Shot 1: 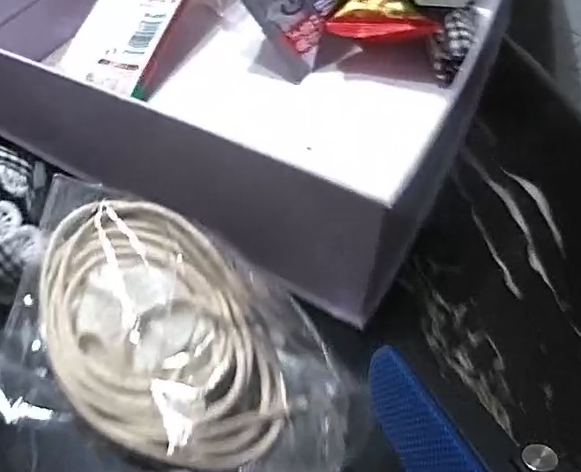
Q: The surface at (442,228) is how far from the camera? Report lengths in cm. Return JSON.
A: {"answer_cm": 20.2}
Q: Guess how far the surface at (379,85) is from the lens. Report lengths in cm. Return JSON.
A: {"answer_cm": 24.7}
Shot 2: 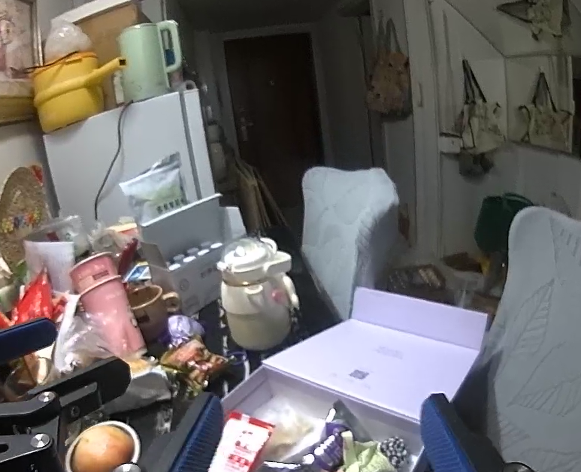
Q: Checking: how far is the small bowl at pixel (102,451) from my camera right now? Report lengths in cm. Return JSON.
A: {"answer_cm": 29.7}
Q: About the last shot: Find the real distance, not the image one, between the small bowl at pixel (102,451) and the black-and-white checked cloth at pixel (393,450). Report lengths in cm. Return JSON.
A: {"answer_cm": 29.9}
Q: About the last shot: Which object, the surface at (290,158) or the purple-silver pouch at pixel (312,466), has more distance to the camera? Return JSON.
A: {"answer": "surface at (290,158)"}
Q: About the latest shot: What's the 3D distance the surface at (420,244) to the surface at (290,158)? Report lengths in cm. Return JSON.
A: {"answer_cm": 217.9}
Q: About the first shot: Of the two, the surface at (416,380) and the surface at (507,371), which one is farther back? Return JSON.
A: {"answer": "surface at (507,371)"}
